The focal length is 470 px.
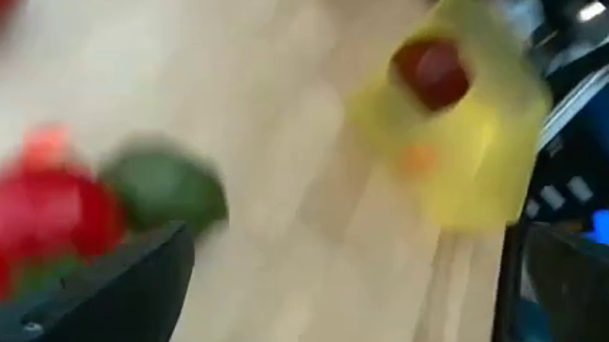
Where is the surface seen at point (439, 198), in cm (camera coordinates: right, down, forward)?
(13.2, 2.6, 45.4)

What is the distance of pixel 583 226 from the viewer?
79.7 centimetres

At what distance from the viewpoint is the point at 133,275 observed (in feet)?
0.258

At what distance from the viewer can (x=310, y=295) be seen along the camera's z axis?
324 millimetres

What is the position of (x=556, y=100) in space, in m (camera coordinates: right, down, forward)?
(0.356, -0.099, 0.651)

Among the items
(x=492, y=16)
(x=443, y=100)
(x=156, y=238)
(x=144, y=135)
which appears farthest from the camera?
(x=492, y=16)

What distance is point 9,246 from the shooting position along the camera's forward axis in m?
0.181

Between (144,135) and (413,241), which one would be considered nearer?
(144,135)

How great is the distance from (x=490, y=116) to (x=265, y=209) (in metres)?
0.380

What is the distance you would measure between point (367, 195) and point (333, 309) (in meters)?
0.107

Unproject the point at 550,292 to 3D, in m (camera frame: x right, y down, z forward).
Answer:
(0.046, 0.023, 0.087)

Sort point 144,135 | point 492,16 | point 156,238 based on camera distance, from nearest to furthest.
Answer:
point 156,238, point 144,135, point 492,16

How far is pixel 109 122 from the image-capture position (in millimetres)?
279

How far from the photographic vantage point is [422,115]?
402 millimetres

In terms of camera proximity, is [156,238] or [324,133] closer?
[156,238]

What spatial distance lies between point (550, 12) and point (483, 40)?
413 millimetres

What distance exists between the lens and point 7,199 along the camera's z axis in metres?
0.184

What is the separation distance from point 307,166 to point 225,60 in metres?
0.103

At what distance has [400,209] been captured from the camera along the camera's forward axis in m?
0.415

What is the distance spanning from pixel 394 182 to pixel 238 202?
168mm

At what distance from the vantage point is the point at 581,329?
7.8cm

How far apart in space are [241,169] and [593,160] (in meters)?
0.638

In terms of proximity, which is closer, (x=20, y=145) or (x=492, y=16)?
(x=20, y=145)
